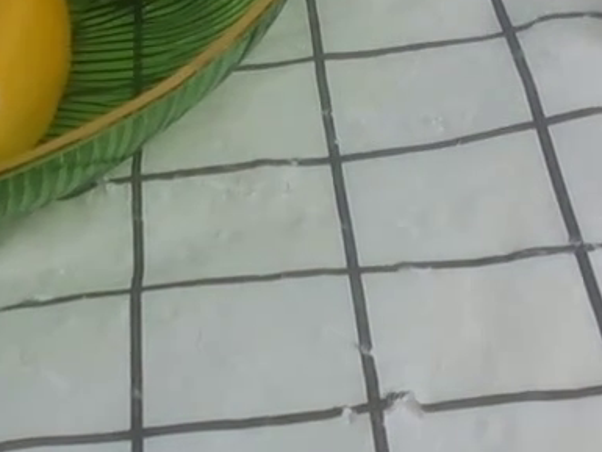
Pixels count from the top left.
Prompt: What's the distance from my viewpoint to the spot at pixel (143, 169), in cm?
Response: Looks like 34.6 centimetres.

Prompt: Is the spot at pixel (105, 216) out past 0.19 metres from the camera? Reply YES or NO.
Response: YES

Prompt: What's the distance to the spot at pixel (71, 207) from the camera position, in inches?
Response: Somewhere near 13.3 inches.

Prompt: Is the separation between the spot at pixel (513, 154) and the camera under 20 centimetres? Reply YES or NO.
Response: NO

